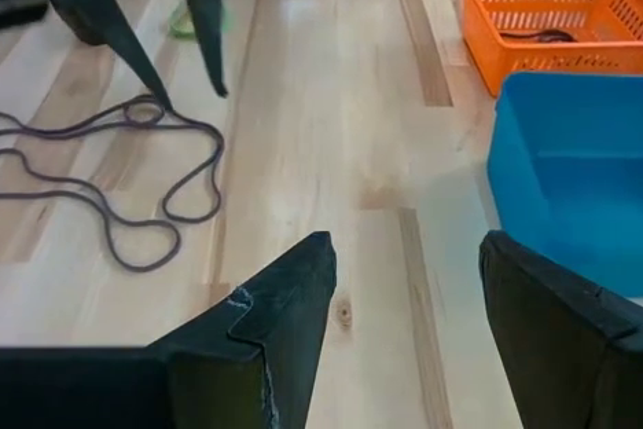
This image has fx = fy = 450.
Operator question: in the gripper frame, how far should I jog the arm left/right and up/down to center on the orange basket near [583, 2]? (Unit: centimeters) You'd move 18.3 cm to the right and 6.4 cm up.
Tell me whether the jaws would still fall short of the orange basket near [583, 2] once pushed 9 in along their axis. yes
